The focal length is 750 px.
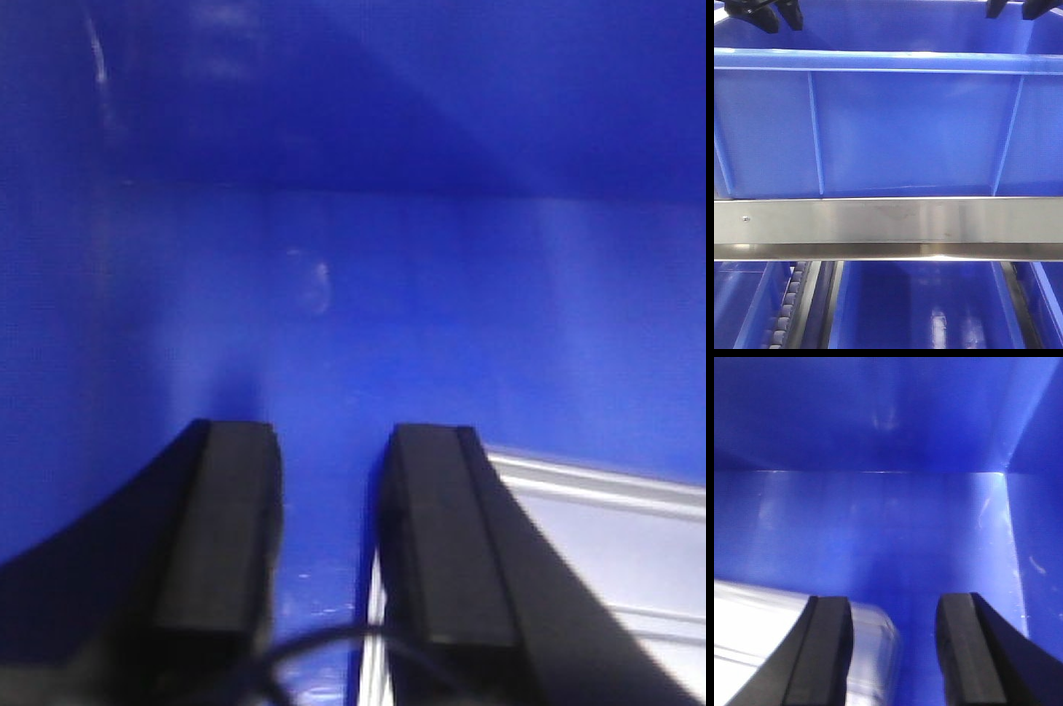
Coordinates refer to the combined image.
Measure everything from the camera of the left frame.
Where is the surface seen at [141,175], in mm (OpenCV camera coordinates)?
(-94, -79, 328)

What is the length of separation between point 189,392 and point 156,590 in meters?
0.228

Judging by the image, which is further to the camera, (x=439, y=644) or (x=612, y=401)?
(x=612, y=401)

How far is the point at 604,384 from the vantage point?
0.338m

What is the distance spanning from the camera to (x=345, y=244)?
1.118 feet

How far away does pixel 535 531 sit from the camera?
0.089 meters

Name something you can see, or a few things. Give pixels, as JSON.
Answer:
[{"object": "silver tray", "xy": [641, 594]}]

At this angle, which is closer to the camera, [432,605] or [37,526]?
[432,605]

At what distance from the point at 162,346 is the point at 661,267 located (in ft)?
0.779

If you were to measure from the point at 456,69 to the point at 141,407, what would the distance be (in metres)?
0.178

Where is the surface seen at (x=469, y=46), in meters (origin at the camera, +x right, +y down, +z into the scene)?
(0.042, -0.112, 0.274)

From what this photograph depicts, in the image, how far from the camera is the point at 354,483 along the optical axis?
29.4 centimetres

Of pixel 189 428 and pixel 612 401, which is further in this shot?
pixel 612 401

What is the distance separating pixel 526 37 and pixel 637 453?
6.87 inches

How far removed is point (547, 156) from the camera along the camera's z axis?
34.2cm

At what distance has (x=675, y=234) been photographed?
37.6 centimetres

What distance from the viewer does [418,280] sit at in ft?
1.118

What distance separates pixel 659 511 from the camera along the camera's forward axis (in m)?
0.313
